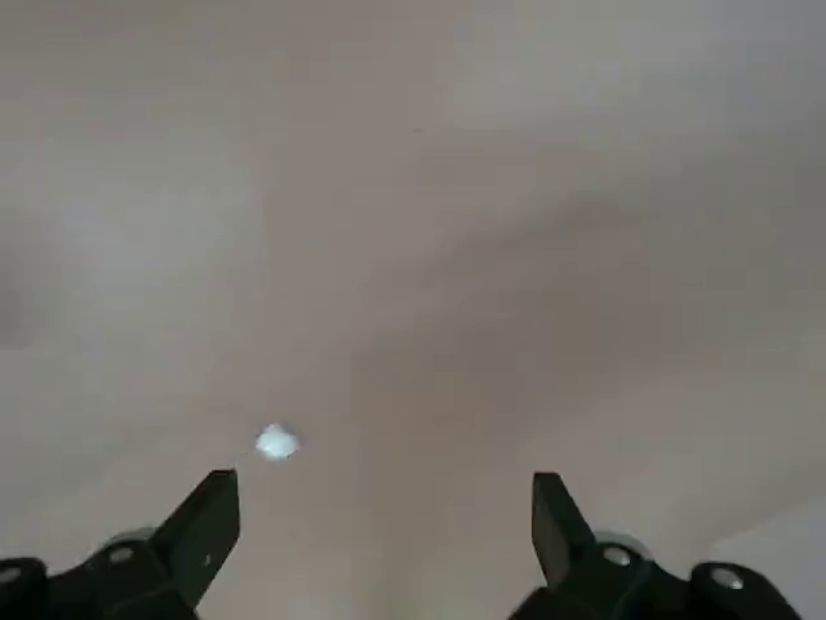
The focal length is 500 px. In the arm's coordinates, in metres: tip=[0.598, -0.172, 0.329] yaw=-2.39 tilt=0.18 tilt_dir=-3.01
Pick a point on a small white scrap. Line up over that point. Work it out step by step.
Small white scrap: at (276, 444)
Spot straight below the gripper: (361, 292)
Gap right in the image ≈ -0.090 m
Gap up in the image ≈ -0.152 m
Image right, in the arm's axes = (cos(yaw), sin(yaw)) = (cos(-2.39), sin(-2.39)) = (-0.731, -0.683)
Image up, in the arm's axes = (-sin(yaw), cos(yaw)) = (0.683, -0.731)
Move = gap right * image right + gap up * image up = -0.090 * (-0.731, -0.683) + (-0.152) * (0.683, -0.731) = (-0.038, 0.173) m
Goal = tip + move = (0.598, -0.172) + (-0.038, 0.173) = (0.560, 0.001) m
Distance to move = sqrt((-0.038)^2 + 0.173^2) = 0.177 m
Already lined up (within 0.02 m)? 0.177 >= 0.02, so no
